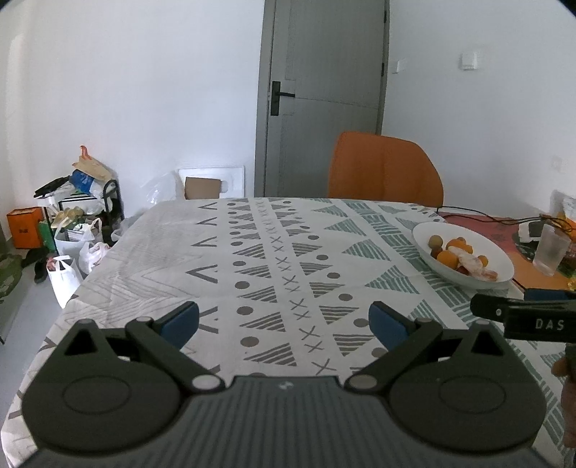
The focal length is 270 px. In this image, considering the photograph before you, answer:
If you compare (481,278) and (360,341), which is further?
(481,278)

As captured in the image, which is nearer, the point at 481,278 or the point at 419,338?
the point at 419,338

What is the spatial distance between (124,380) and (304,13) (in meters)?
1.991

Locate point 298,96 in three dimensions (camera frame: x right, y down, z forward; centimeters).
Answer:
(8.1, -94.6, 158.1)

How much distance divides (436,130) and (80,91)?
7.660 ft

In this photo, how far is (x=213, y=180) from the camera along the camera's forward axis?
171.4cm

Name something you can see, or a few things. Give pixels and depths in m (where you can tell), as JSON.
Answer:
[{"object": "grey floor", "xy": [21, 309]}, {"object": "white wall switch", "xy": [468, 60], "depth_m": 0.796}]

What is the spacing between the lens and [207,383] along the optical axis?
0.058 metres

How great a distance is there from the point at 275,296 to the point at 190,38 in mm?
1788

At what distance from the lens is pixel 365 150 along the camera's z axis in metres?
0.876

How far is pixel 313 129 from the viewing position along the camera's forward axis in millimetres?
1696

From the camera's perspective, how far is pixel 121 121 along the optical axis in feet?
4.757

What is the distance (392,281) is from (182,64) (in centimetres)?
176.9

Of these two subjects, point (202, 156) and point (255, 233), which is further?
point (202, 156)

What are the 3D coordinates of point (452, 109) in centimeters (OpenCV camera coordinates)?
(82.8, -64.9, 102.5)

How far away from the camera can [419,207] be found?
0.652m

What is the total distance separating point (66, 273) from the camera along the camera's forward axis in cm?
102.6

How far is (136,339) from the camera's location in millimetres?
72
